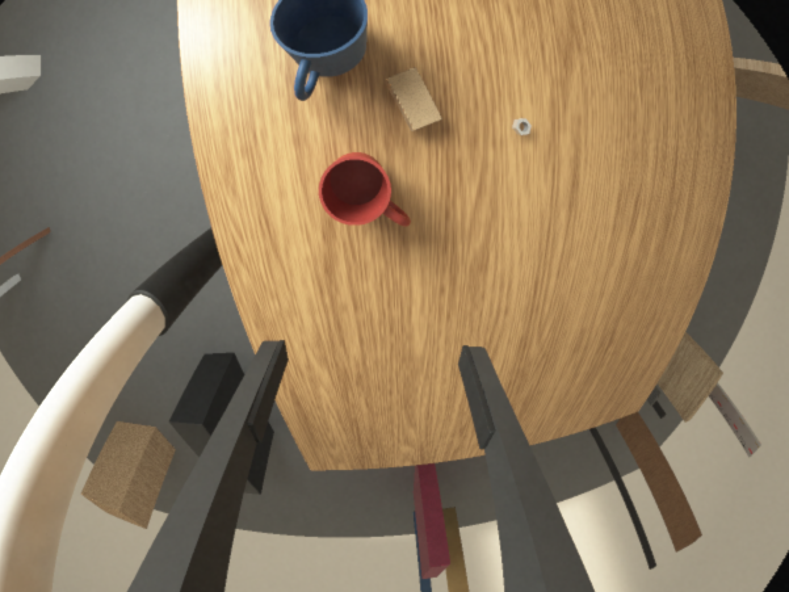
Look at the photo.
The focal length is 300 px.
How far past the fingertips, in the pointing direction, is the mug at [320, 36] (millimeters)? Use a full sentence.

The gripper's remaining advance to be level with the mug at [320, 36] is 264 millimetres.

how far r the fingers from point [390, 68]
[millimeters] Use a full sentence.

Point [390, 68] lies roughly 314 millimetres from the fingertips.

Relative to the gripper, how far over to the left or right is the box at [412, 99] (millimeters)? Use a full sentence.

Lining my fingers up with the box at [412, 99] takes a sideways move of 36 millimetres right.

